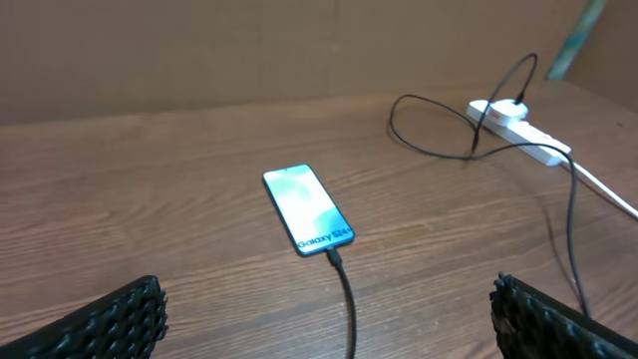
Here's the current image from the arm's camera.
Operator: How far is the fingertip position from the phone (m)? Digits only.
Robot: 0.312
